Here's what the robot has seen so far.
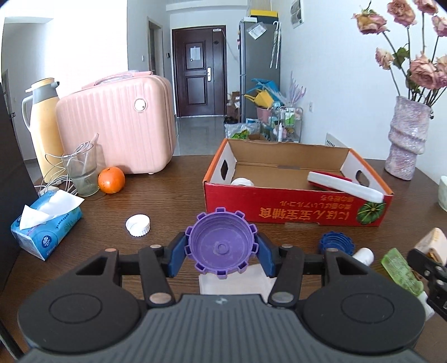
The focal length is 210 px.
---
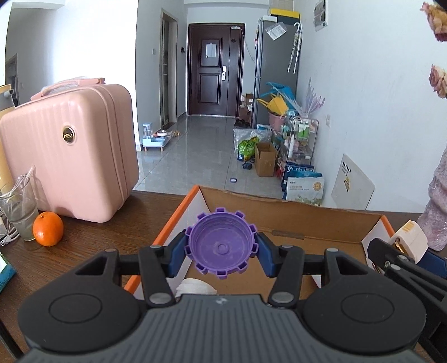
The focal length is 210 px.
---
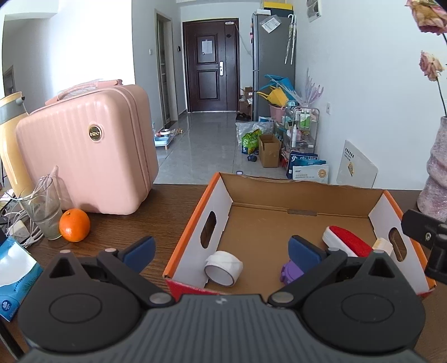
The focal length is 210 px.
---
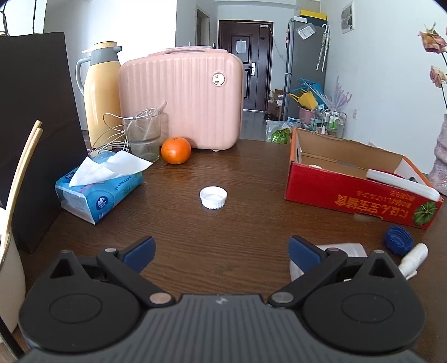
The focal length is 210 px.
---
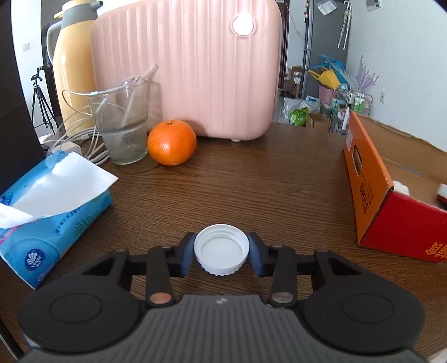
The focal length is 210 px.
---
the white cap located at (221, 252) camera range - 13.9 cm
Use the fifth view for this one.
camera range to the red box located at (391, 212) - 12.9 cm
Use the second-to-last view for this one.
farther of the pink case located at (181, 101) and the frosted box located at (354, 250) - The pink case
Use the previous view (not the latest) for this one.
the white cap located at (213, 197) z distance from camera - 32.1 cm
